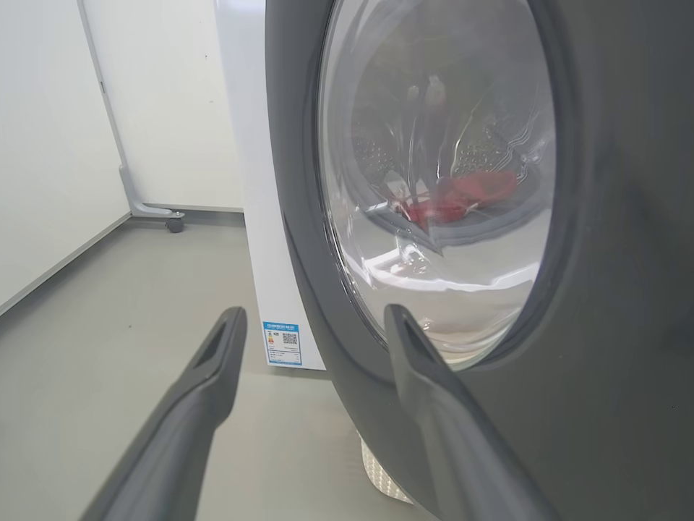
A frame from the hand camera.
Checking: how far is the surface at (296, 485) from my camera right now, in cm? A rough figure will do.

48 centimetres.

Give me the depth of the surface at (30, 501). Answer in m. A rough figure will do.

0.37 metres.

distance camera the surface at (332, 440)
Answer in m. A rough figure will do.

0.54 metres.

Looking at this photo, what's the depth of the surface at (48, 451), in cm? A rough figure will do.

42 centimetres.

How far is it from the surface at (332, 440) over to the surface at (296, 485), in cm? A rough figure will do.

9 centimetres.

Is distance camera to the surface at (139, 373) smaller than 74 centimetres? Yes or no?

Yes.

